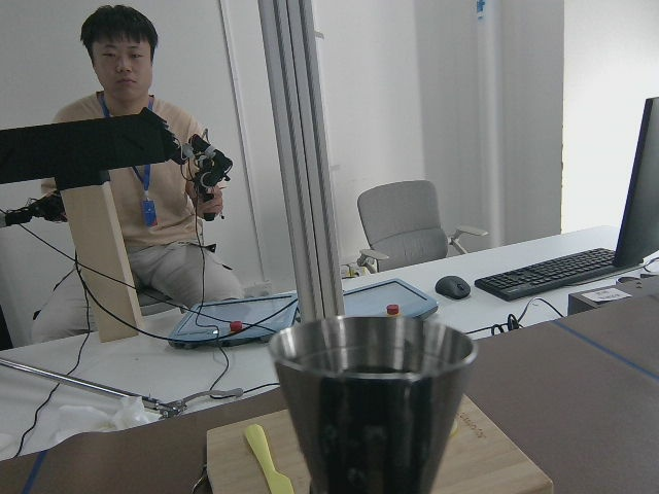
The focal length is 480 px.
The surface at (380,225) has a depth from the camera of 2.299m.
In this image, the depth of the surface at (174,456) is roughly 0.595m.
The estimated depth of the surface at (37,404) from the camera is 0.958m.
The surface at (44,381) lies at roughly 1.057m from the camera.
